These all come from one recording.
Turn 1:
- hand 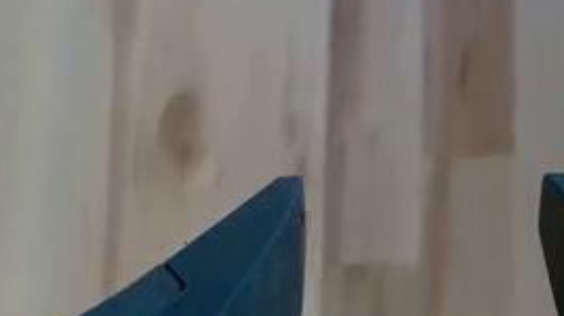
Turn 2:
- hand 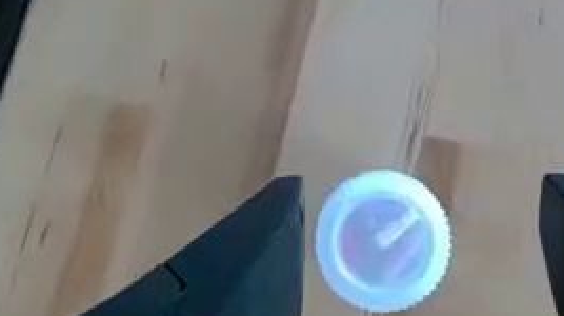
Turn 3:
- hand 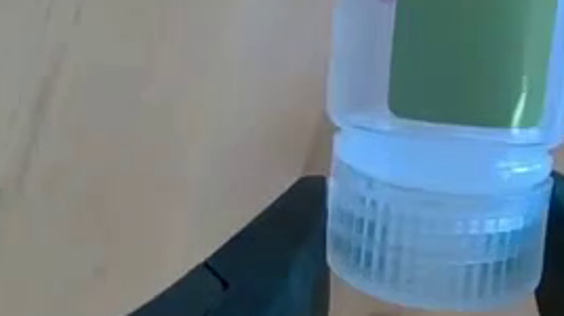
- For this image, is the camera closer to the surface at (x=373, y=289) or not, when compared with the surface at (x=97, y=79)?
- Yep.
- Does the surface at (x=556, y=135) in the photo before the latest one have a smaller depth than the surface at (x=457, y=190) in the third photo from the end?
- Yep.
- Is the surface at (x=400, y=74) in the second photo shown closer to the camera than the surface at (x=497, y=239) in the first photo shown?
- Yep.
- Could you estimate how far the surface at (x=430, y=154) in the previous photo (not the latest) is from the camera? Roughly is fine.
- 21 cm.
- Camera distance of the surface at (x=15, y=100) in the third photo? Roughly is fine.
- 20 cm.
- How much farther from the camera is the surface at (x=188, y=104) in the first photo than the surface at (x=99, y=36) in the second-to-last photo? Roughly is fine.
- 8 cm.
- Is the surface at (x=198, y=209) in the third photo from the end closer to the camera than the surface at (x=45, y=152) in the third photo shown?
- Nope.
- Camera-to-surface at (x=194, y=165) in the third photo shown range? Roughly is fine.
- 20 cm.
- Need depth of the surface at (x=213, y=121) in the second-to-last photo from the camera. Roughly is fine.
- 22 cm.
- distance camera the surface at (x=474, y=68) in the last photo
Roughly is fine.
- 8 cm.
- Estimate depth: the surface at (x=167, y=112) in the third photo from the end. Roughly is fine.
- 31 cm.
